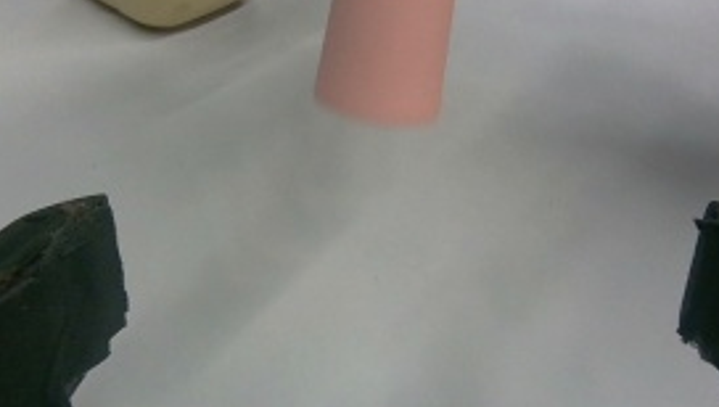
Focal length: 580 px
Need to know the nearer one: pixel <284, 188> or pixel <321, 9>. pixel <284, 188>
Which is at a greater distance from the camera, pixel <75, 218> or pixel <270, 218>? pixel <270, 218>
Estimate the distance from the camera to pixel <572, 188>. (Unit: inches) No need to be exact. Leave out the unit. 10
Tell me how far into the scene pixel <580, 173> sits, measured from the camera. (Unit: inches) No need to be exact. Leave out the unit. 10
For this image, determine the depth of pixel <426, 212>. (Unit: inches) No need to be exact. Leave out the unit. 9
Next, the distance between pixel <572, 188> and pixel <75, 218>. (Unit: inches) No need to be exact. Leave out the unit. 9
